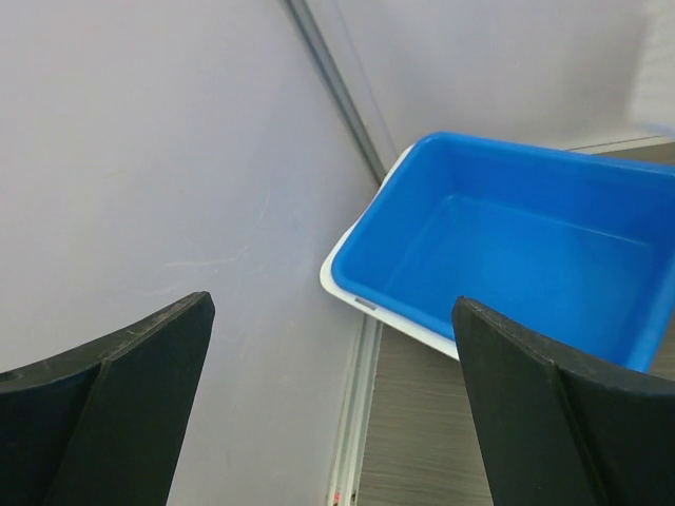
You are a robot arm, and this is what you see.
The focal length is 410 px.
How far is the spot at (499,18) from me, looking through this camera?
About 23.7 in.
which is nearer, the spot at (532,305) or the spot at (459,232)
The nearer one is the spot at (532,305).
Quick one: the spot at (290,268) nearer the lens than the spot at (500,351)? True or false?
False
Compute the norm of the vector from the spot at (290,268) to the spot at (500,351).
Just about 19.4 in.
